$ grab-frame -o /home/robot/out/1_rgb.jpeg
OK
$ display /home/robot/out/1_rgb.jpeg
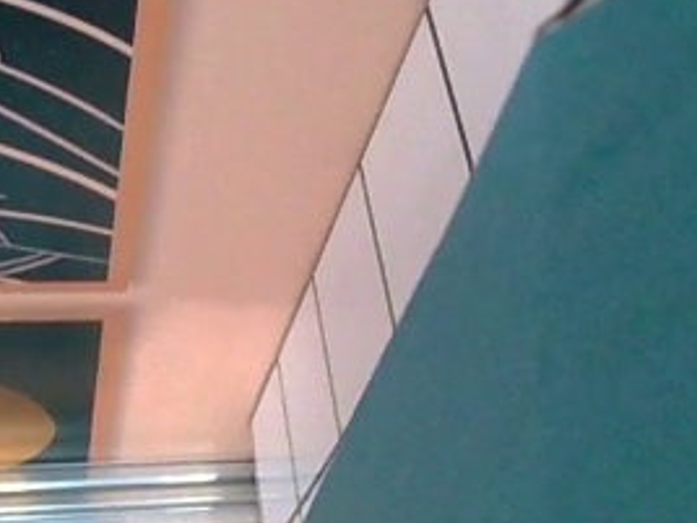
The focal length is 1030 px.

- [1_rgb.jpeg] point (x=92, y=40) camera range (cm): 39.7
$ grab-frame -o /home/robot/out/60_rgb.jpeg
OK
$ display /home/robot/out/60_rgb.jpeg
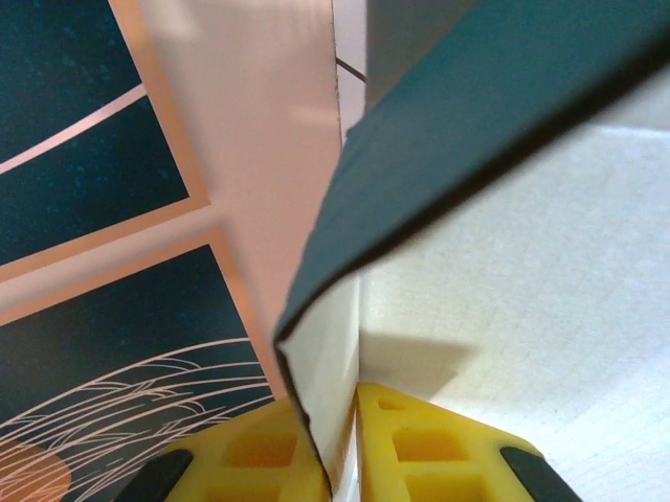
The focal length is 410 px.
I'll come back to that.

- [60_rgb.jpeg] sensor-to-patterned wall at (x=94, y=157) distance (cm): 22.3
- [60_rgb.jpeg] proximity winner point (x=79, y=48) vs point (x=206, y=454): point (x=206, y=454)
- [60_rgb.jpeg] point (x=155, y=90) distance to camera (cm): 21.6
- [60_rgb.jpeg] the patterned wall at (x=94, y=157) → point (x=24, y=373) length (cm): 17.9
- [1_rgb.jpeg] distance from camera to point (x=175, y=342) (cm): 61.7
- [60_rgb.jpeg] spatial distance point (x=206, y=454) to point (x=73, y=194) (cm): 21.9
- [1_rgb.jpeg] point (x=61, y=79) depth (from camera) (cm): 41.2
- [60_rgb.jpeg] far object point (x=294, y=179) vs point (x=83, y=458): point (x=83, y=458)
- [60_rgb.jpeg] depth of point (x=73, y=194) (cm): 23.0
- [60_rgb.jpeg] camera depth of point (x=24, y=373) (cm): 29.2
